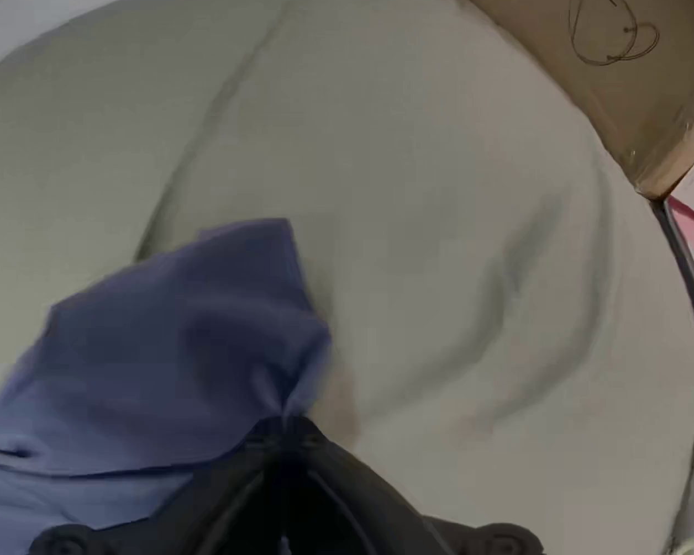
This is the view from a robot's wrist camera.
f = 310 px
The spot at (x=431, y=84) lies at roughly 0.213 m from the camera.
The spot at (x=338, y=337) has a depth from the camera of 0.123 m.
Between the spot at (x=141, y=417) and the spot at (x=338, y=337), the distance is 0.086 m.
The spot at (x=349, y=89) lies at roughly 0.194 m from the camera.
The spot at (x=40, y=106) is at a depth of 0.179 m.
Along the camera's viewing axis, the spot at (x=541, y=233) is 0.163 m out.
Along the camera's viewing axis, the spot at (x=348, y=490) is 0.066 m out.
